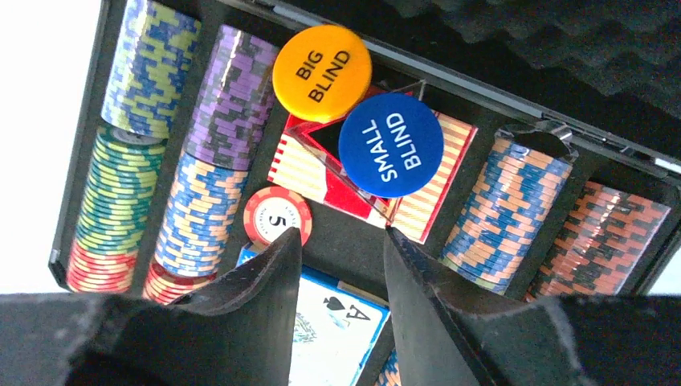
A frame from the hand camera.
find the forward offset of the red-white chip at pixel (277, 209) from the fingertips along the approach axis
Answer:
Roughly 34 mm.
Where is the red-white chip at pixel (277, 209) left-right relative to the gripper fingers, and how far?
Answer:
36 mm to the left.
